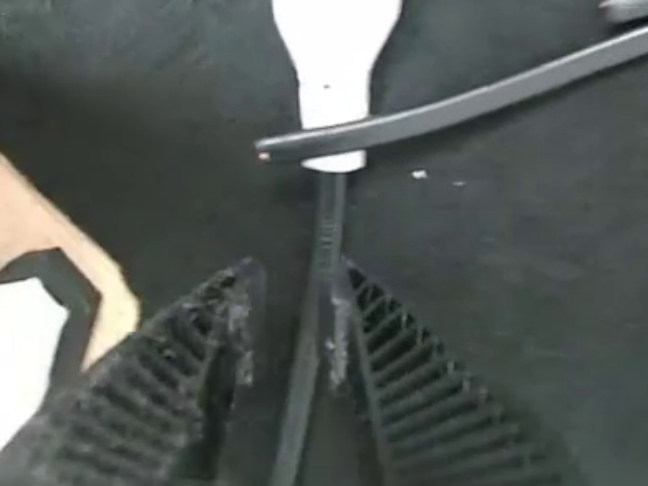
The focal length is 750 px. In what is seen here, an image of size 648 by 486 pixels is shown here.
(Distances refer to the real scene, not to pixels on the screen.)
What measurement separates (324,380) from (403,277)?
0.084ft

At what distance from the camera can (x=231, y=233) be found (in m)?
0.14

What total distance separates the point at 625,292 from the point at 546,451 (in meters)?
0.05

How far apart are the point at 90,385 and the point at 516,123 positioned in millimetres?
80

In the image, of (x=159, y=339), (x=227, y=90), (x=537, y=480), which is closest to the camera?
(x=537, y=480)

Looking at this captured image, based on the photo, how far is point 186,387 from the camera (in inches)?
4.00

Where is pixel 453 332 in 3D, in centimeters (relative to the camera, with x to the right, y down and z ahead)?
(2.4, 1.6, 14.0)

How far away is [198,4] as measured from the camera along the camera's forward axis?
0.422 feet

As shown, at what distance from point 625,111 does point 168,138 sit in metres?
0.08

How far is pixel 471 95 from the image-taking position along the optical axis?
12.6 centimetres

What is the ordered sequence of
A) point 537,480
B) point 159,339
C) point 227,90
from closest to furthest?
point 537,480
point 159,339
point 227,90

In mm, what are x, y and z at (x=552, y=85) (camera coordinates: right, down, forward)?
(38, -26, 125)

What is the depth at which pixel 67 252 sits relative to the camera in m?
0.15

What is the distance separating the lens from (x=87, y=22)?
5.18 inches

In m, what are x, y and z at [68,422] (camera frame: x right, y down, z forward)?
(-0.032, 0.022, 0.096)

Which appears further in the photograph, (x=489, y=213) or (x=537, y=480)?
(x=489, y=213)

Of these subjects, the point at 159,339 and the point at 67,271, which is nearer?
the point at 159,339

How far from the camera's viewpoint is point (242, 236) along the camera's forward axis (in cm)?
14.0

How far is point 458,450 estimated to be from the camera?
0.09m

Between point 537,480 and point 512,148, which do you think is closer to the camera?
point 537,480

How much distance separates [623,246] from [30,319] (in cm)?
10.9

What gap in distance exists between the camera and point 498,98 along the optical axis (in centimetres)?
12.6
